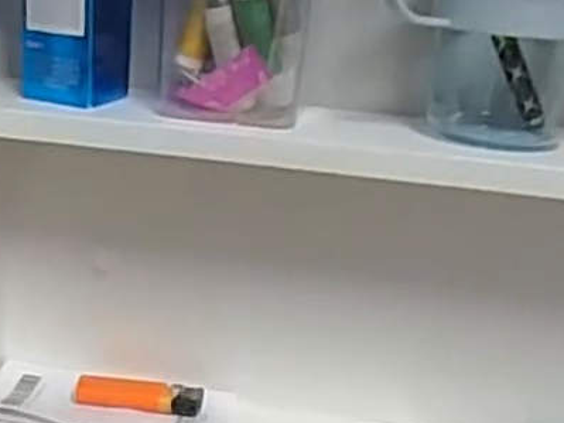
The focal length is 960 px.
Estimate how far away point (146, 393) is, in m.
0.612
